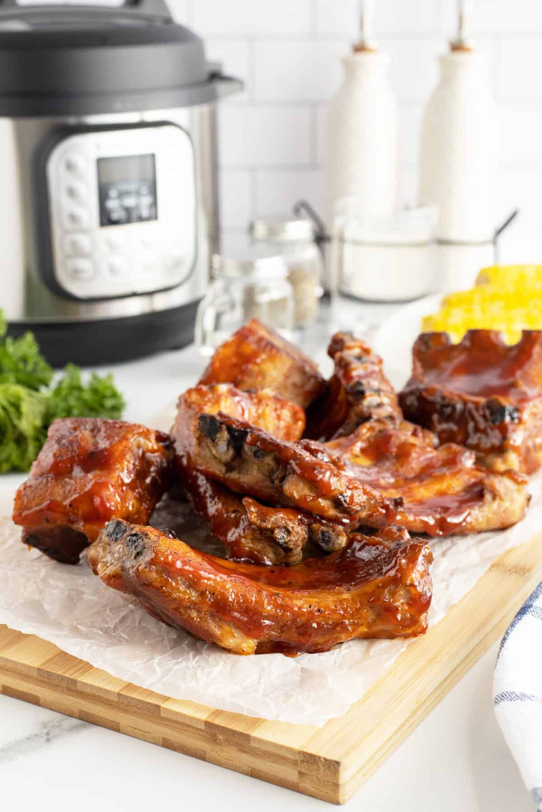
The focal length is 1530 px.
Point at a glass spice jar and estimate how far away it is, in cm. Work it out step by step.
Position in the image: (295, 260)
Edge pixels: (278, 217), (317, 315)
Span in pixels = √((317 − 278)² + (315 − 217)²) = 105 px
True span ≈ 8.3 cm
Depth = focal length × true span / span in pixels = 1530 × 8.3 / 105 = 120.9 cm
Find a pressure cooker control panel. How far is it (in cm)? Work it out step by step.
Position in the image: (122, 211)
Edge pixels: (105, 297), (137, 126)
Span in pixels = √((137 − 105)² + (297 − 126)²) = 174 px
True span ≈ 12.3 cm
Depth = focal length × true span / span in pixels = 1530 × 12.3 / 174 = 108.2 cm
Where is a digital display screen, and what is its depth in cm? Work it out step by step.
Position in the image: (127, 189)
Edge pixels: (123, 225), (130, 155)
Span in pixels = √((130 − 123)² + (225 − 155)²) = 70 px
True span ≈ 5.0 cm
Depth = focal length × true span / span in pixels = 1530 × 5.0 / 70 = 109.3 cm
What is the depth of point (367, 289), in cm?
118.0
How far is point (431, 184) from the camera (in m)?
1.237
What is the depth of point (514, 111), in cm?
137.7
